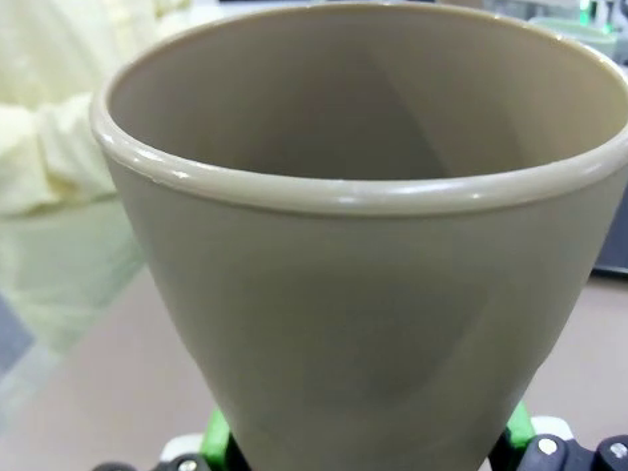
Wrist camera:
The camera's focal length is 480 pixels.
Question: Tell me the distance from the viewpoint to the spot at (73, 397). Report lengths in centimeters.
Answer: 28.1 cm

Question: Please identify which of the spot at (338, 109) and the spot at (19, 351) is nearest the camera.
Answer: The spot at (338, 109)

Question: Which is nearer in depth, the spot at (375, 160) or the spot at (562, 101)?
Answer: The spot at (562, 101)

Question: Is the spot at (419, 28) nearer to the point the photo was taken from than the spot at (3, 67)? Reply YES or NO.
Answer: YES

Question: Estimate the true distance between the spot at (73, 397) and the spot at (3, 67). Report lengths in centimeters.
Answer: 36.5 cm

